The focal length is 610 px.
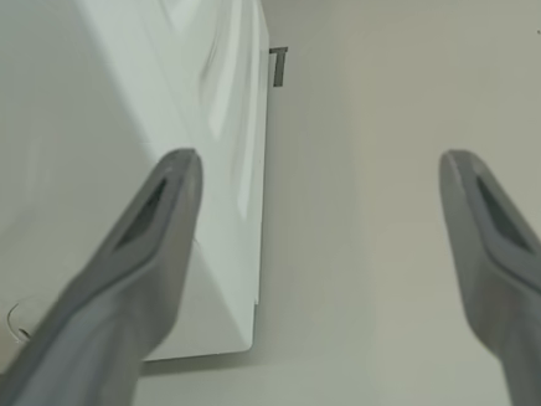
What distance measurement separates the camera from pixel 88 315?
7.4 cm

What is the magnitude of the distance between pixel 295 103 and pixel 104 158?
40.1 centimetres

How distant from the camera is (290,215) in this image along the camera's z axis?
58.5 centimetres

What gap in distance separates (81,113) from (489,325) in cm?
24.1

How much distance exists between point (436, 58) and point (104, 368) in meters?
0.68

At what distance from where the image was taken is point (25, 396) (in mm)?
65

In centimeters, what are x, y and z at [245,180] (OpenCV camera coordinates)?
(-2.2, -1.9, 51.3)

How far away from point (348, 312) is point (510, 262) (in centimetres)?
44.0

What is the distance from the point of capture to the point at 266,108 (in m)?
0.69

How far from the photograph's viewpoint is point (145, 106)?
297 mm

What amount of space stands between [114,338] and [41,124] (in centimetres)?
24.2

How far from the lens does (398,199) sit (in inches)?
22.63

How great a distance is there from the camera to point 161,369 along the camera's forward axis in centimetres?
50.5

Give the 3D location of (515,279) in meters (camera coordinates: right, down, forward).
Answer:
(0.031, 0.010, 0.079)

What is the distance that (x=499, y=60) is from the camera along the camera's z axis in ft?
2.22

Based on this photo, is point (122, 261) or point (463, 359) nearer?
point (122, 261)

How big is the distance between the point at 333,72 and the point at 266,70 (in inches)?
3.18

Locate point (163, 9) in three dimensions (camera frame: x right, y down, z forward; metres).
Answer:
(-0.061, -0.108, 0.334)

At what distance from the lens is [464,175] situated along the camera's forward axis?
9.6cm

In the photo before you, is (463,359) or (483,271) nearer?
(483,271)
